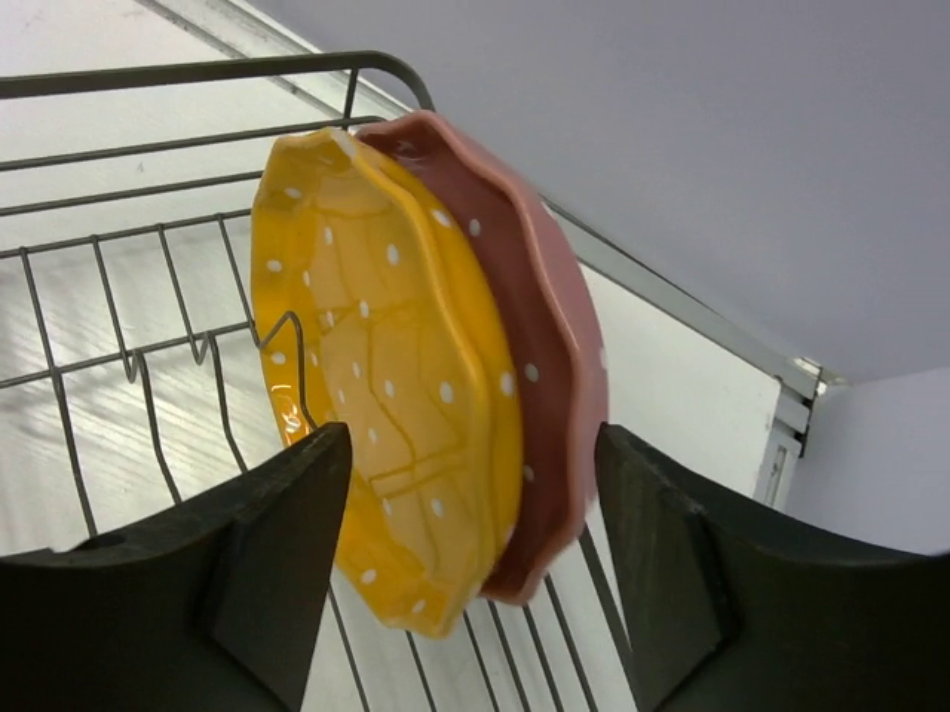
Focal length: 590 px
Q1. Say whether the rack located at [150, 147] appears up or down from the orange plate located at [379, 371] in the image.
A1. up

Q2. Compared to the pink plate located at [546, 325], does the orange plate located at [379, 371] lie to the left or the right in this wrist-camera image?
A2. left

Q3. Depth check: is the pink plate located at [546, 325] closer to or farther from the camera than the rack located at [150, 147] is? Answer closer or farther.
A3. closer

